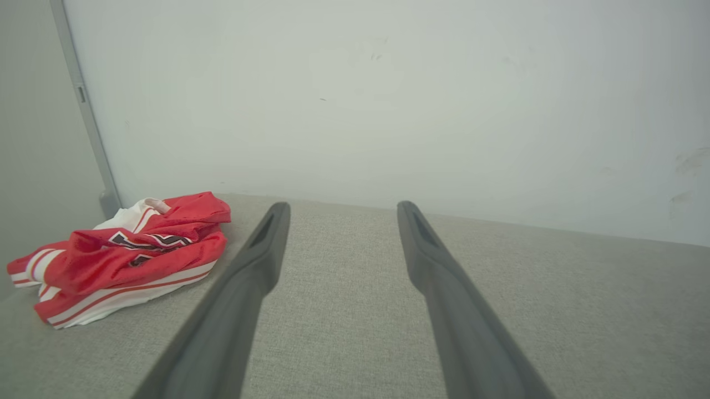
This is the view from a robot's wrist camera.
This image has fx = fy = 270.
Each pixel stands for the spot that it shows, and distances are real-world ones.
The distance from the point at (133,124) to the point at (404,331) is 0.814 m.
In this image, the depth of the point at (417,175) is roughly 0.652 m.
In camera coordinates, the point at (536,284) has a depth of 0.318 m.
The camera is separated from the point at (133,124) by 0.687 m.
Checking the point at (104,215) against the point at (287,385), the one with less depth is the point at (287,385).
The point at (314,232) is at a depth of 0.400 m.
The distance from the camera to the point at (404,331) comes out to 0.254 m.
